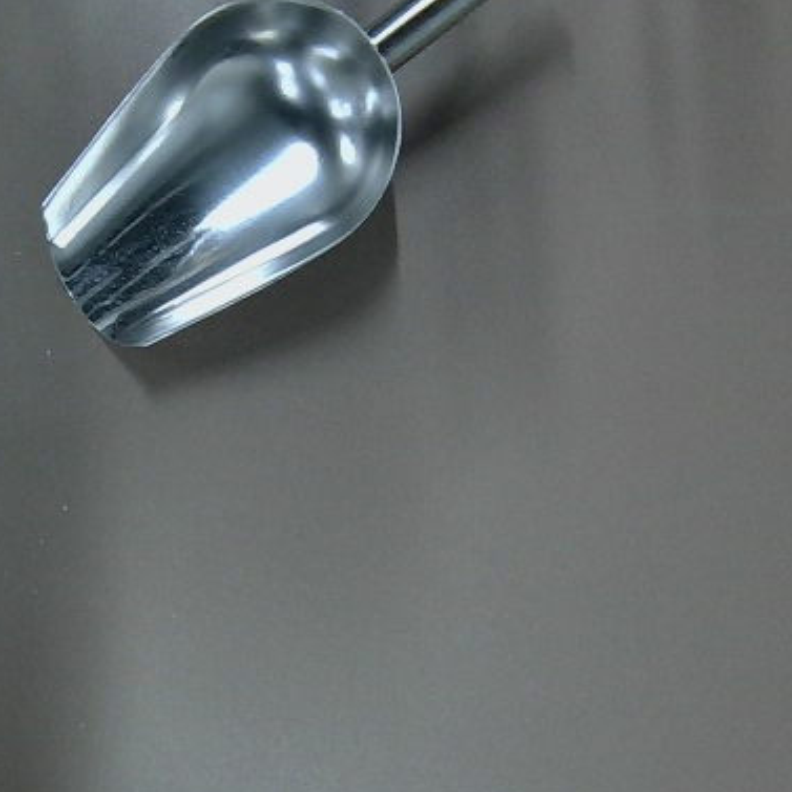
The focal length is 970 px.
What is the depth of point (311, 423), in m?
0.387
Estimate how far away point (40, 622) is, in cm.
38.7
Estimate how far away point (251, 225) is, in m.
0.360
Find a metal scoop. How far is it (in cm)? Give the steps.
Pixel: (238, 162)
Edges: (192, 26), (374, 208)
Size in the image = sqrt((374 - 192)^2 + (208 - 26)^2) = 257 px
True size ≈ 9.4 cm
Depth = focal length * true size / size in the image = 970 * 9.4 / 257 = 35.5 cm
